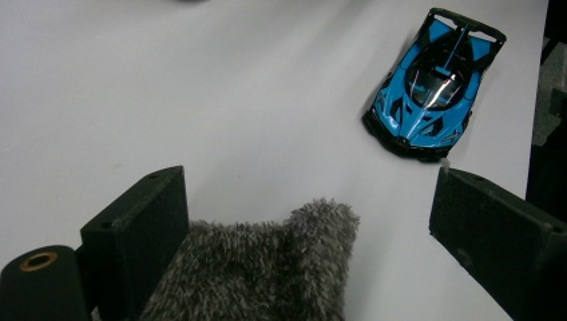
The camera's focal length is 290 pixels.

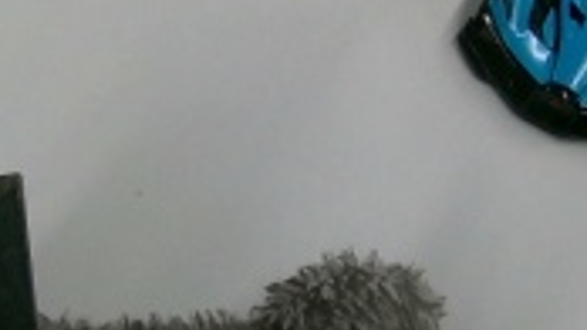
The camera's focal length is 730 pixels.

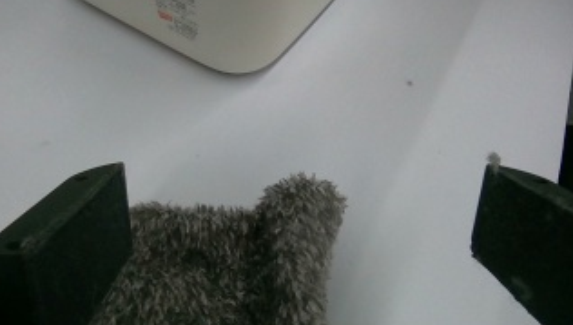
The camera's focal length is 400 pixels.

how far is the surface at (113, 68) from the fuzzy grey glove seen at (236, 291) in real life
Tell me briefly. It's about 6.4 in.
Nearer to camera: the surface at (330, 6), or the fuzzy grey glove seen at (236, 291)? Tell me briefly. The fuzzy grey glove seen at (236, 291) is closest.
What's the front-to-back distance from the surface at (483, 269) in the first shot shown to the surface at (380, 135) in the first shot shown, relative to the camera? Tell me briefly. Just about 5.4 in.
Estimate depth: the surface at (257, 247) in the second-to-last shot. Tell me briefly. 7.4 in from the camera.
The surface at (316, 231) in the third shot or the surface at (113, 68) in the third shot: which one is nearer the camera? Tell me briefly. Should be the surface at (316, 231) in the third shot.
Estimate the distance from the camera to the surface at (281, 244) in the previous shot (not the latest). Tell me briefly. It's about 7.4 in away.
